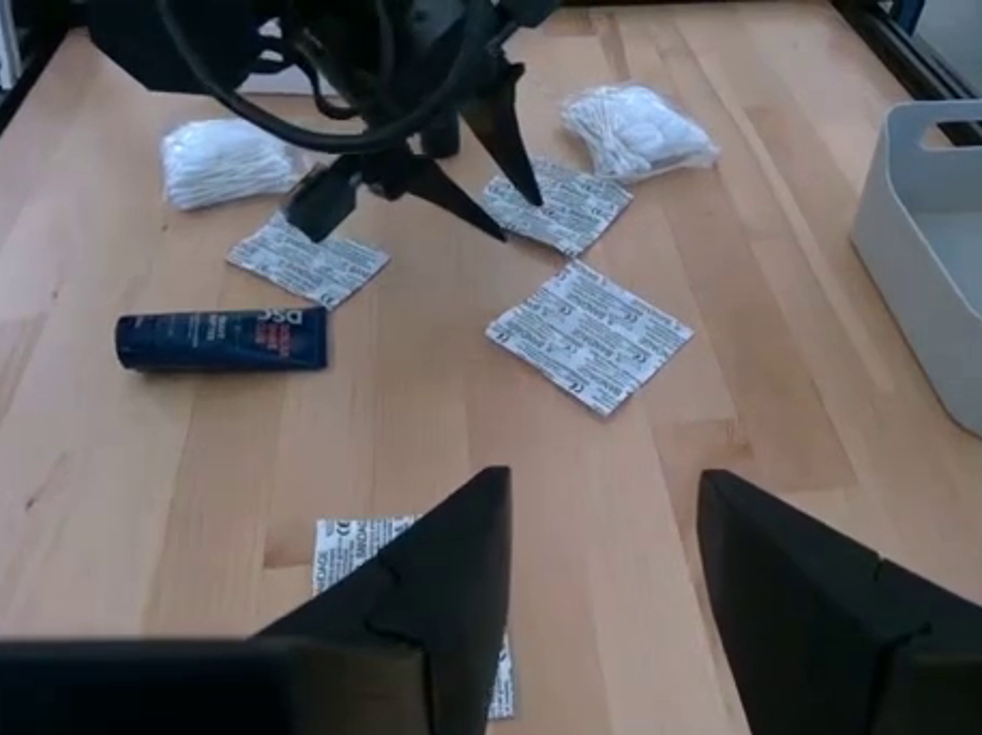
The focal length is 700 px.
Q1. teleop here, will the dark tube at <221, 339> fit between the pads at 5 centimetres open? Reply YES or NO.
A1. YES

